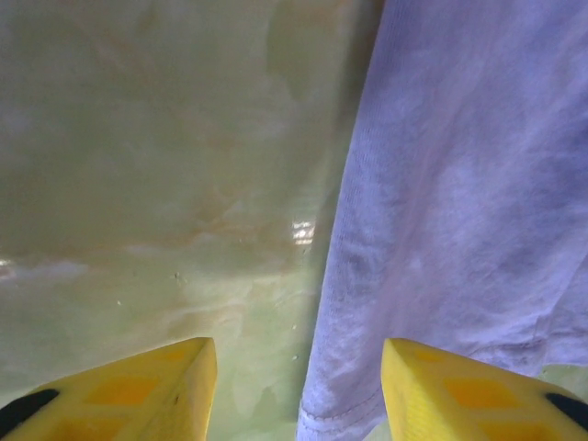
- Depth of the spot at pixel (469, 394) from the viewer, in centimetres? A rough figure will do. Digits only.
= 7
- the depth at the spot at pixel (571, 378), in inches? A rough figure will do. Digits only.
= 10
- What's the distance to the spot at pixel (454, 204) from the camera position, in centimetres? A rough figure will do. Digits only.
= 12
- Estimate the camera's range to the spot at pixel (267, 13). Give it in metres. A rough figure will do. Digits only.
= 0.08
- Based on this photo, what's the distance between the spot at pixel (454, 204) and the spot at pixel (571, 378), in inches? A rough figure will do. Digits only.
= 9
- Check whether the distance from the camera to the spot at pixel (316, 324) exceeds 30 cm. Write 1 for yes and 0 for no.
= 0
